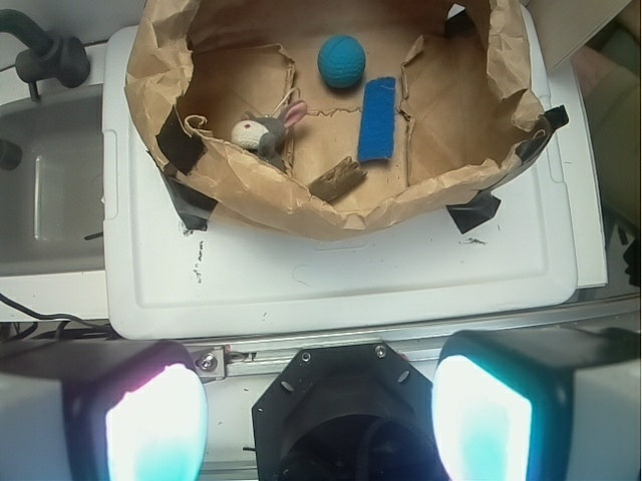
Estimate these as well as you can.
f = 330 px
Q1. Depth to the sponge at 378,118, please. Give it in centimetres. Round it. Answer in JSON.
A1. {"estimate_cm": 27}

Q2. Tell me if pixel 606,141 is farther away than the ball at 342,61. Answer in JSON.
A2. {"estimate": true}

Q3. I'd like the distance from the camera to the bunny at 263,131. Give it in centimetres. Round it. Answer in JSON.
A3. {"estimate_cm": 24}

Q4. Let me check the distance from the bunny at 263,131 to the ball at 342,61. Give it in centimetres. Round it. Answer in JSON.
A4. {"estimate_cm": 9}

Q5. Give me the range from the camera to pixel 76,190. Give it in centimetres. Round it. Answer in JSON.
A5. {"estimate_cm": 36}

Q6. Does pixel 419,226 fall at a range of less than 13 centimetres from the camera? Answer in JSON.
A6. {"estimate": false}

